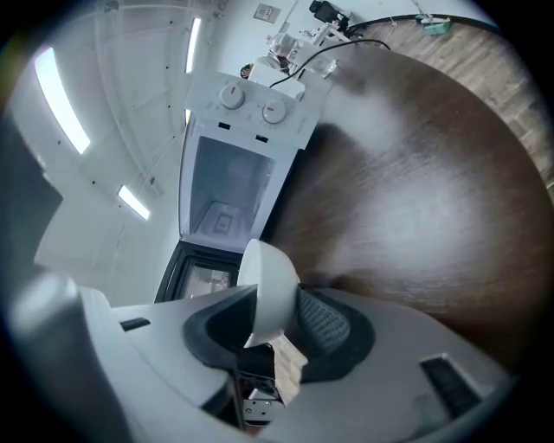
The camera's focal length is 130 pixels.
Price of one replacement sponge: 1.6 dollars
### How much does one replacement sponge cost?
1.6 dollars

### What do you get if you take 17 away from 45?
28

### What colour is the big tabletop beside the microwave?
The tabletop is dark brown.

### What depth would a depth sensor at the camera report for the surface at (x=177, y=248)?
304 mm.

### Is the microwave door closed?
No, it's open

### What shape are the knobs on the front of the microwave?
Round

### Guess how far the bowl near (x=269, y=286) is from the lens.
96 mm.

